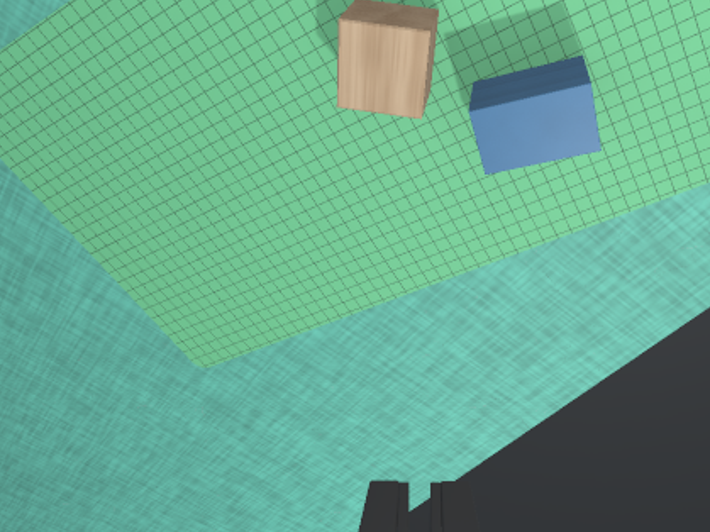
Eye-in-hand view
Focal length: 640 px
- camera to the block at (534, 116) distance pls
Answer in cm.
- 33.4 centimetres.
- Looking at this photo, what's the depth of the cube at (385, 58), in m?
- 0.335 metres.
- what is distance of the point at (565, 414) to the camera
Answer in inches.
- 54.6 inches.
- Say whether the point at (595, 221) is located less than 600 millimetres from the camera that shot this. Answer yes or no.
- Yes.
